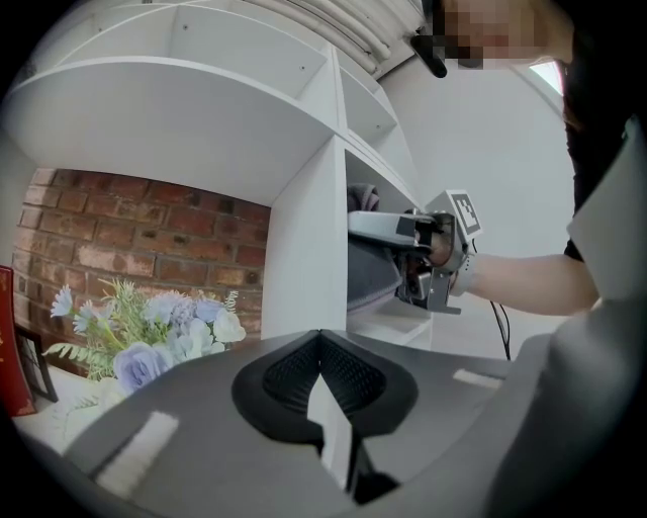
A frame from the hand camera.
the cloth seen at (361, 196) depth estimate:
15.3 cm.
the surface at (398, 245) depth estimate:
14.3 cm.
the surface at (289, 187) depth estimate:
25.0 cm.
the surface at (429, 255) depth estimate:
15.4 cm.
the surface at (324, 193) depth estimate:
15.9 cm.
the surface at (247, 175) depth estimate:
23.1 cm.
